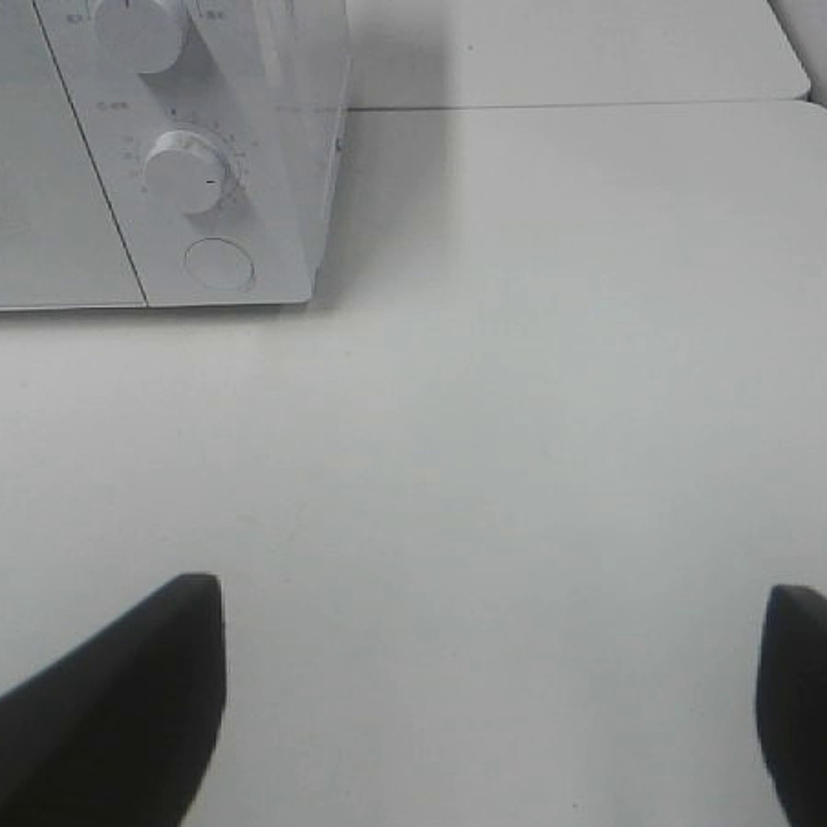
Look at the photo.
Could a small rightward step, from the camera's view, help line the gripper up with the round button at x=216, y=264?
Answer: no
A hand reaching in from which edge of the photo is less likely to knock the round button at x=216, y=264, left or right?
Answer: right
